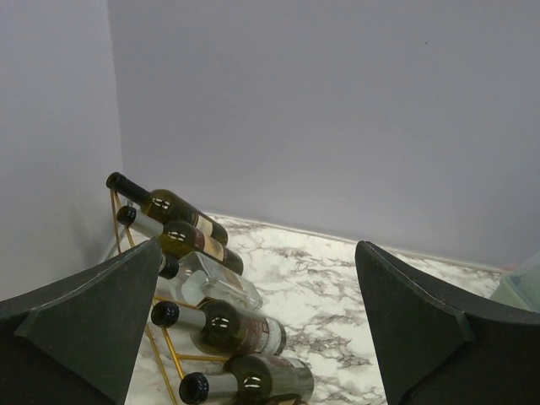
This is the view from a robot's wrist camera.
Query: left or right for the wine bottle @ x=224, y=329
Result: left
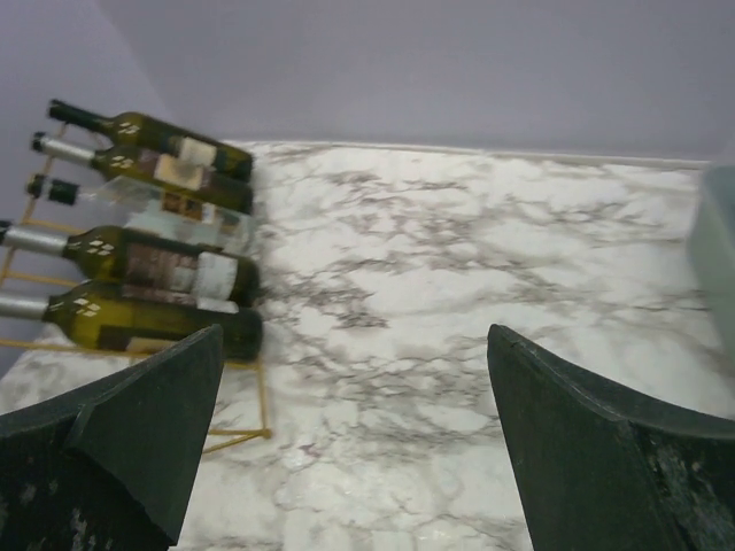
Query: left or right for the wine rack @ x=238, y=435
Result: left
